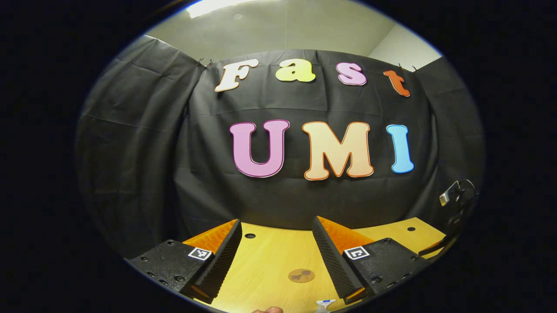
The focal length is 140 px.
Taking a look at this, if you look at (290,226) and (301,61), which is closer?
(290,226)

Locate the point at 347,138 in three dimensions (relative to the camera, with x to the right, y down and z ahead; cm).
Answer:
(31.7, -10.5, 58.4)

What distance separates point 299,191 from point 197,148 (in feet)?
2.006

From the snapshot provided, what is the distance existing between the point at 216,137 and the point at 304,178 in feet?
1.681

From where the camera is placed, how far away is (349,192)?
569mm

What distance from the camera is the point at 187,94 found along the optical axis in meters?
0.756

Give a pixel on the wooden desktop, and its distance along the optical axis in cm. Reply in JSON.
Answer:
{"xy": [265, 261], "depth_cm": 36.4}

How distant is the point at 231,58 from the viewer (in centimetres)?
88.2

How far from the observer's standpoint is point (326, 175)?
1.948 ft

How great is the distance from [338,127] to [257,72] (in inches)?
26.28

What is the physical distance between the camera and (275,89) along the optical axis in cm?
69.6

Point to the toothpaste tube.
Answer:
[324,303]

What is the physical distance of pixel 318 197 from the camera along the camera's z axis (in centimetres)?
59.9

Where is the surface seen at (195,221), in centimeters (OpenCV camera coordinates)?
(-50.3, 43.3, 65.6)

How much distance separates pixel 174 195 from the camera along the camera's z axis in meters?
0.655

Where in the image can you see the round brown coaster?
(301, 275)

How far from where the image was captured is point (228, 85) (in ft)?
2.565

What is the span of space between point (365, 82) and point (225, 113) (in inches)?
34.87

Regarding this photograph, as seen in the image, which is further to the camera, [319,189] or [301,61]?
[301,61]
